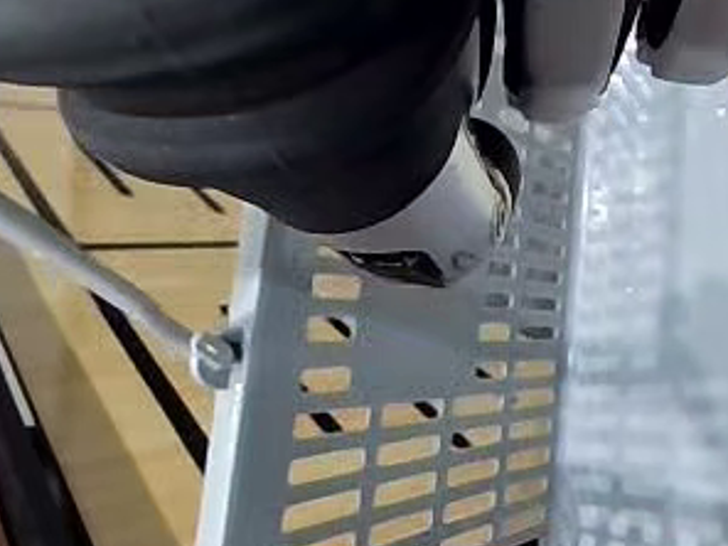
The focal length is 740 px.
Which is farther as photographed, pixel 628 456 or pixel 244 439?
pixel 628 456

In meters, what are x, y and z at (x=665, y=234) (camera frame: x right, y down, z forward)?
(0.131, -0.016, 0.316)

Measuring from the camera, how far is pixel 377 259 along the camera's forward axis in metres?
0.104

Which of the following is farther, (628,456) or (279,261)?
(628,456)

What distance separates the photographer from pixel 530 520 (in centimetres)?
33.5

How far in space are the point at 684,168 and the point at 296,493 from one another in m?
0.204

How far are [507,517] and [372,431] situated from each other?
0.098 meters

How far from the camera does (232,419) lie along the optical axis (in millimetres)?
222

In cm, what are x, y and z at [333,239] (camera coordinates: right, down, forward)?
(-0.4, -0.4, 9.3)

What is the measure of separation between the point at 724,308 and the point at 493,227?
23.4 cm

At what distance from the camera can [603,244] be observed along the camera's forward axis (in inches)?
13.05

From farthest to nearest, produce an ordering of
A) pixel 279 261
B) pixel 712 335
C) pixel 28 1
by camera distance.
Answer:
pixel 712 335
pixel 279 261
pixel 28 1

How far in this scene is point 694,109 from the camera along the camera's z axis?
30.4 cm

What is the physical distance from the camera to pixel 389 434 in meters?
0.274

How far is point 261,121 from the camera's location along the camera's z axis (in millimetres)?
69

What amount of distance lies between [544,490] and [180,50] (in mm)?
314

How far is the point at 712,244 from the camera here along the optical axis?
30.4cm

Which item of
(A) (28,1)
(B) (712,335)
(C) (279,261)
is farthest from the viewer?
(B) (712,335)

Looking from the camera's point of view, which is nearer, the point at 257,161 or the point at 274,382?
the point at 257,161

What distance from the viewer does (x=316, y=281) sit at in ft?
0.770

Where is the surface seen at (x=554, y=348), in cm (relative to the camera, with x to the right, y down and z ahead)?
(8.6, 3.3, 33.6)
